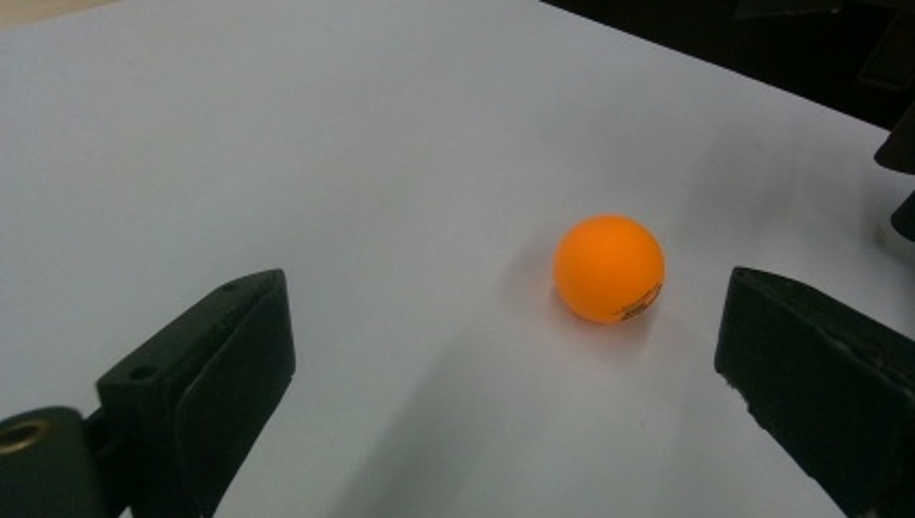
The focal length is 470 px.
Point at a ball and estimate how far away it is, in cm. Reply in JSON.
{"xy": [609, 266], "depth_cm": 16.0}
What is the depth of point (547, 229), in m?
0.22
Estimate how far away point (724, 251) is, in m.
0.22
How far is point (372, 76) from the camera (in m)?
0.28
